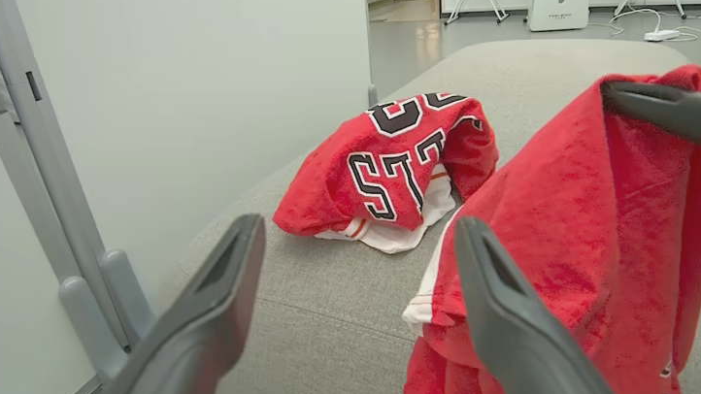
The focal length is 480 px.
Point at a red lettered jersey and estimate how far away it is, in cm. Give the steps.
Location: (368, 194)
Opposite edges: (342, 124), (432, 223)
Apparent size = √((432 - 342)² + (223 - 124)²) = 134 px
Physical size ≈ 11.6 cm
Distance from the camera = focal length · physical size / apparent size = 480 · 11.6 / 134 = 41.6 cm
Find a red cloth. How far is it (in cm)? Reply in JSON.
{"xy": [601, 207], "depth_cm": 17.5}
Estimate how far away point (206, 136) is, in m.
0.831
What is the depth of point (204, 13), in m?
0.791
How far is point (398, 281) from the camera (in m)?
0.377
